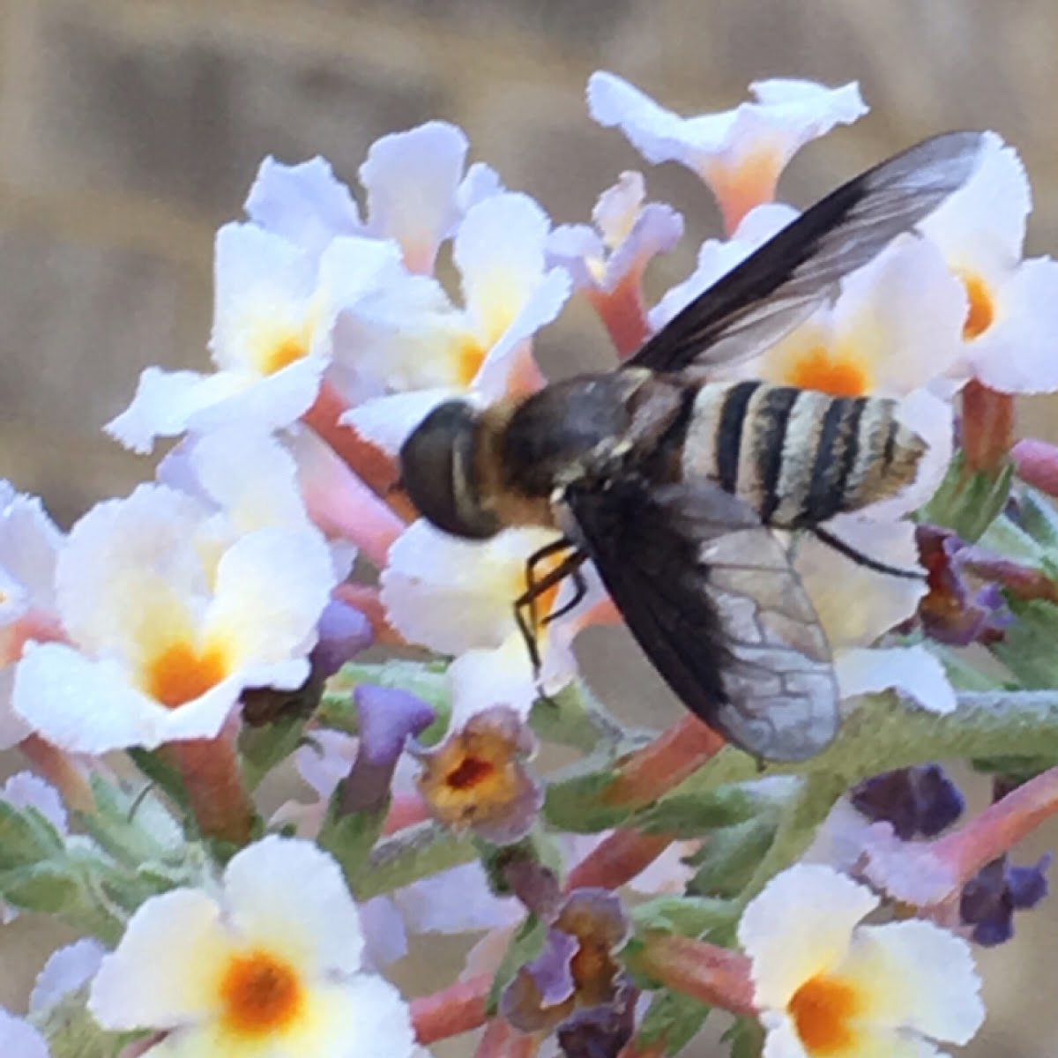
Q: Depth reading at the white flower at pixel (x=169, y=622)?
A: 5.4 cm
